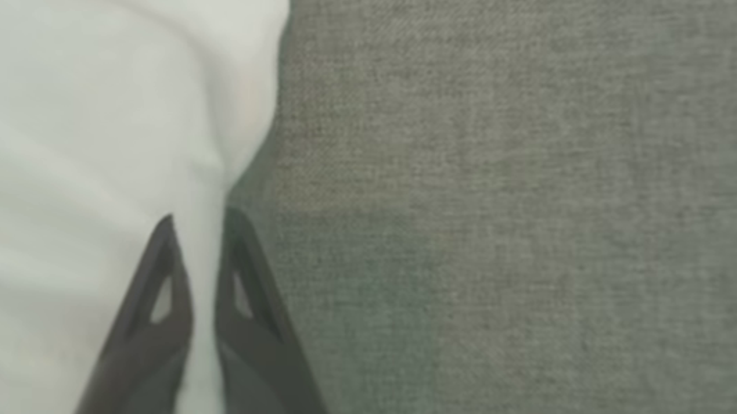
The camera is separated from the surface at <347, 47> by 132 millimetres.
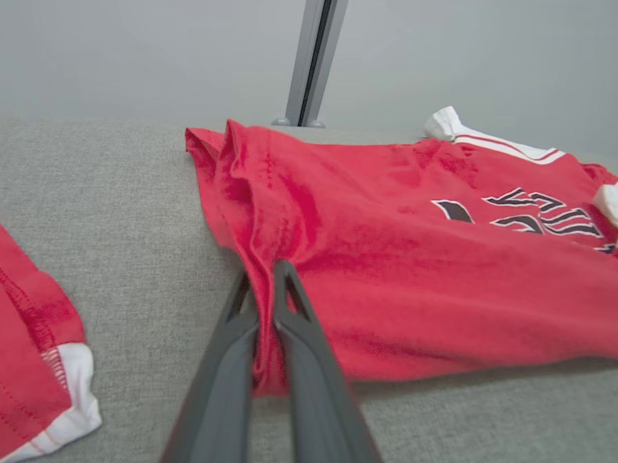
The camera is separated from the surface at <440, 440> by 128 millimetres.
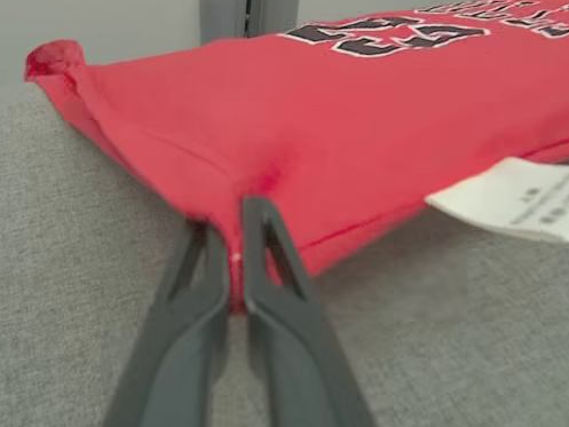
The camera is separated from the surface at <418, 160> by 161 millimetres.
